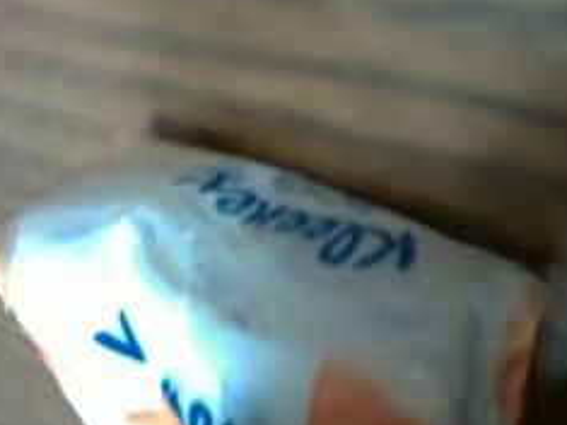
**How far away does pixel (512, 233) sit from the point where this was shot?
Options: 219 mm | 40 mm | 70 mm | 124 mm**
70 mm

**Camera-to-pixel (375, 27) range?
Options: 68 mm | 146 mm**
68 mm

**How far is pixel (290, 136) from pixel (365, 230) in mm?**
14 mm

